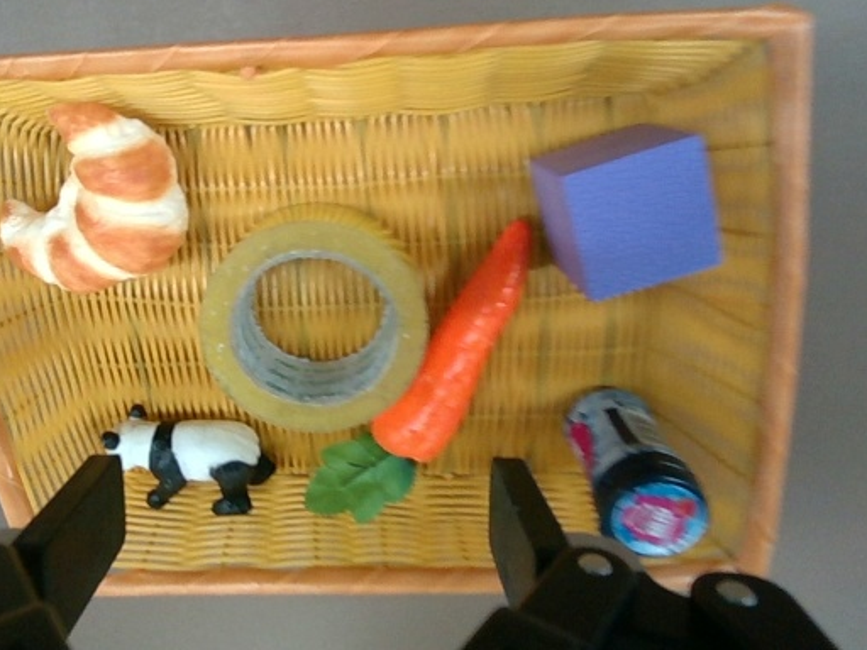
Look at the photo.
### For the tray located at (359, 49) to reach the location of the panda located at (190, 451), what distances along the camera's left/right, up/down and forward/back are needed?
Left 9cm, down 20cm, forward 8cm

### For the tape located at (314, 319) to reach the tray located at (359, 49), which vertical direction in the image does it need to move?
Up

